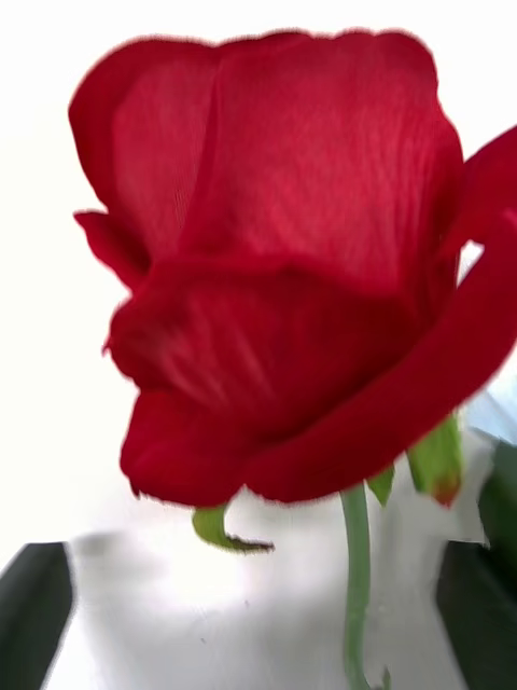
thin stem in frame	yep
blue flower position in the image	no blue flower visible
